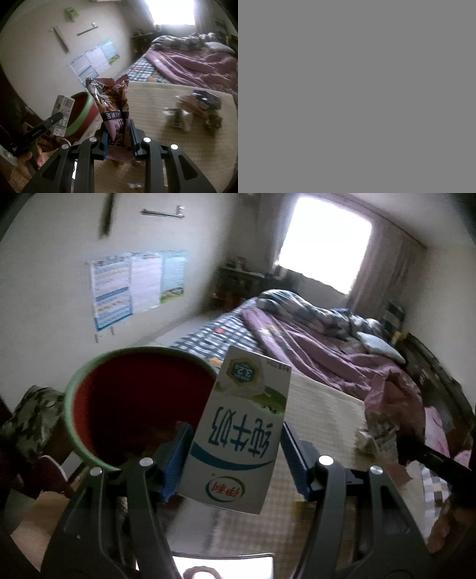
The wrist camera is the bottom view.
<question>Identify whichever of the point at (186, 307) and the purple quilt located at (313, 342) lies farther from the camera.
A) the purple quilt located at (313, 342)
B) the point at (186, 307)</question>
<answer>B</answer>
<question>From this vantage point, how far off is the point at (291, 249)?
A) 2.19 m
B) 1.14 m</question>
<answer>A</answer>
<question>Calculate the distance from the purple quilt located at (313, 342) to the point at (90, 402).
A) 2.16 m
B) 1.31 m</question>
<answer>B</answer>
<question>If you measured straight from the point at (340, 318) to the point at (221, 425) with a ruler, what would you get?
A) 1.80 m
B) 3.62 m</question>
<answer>A</answer>
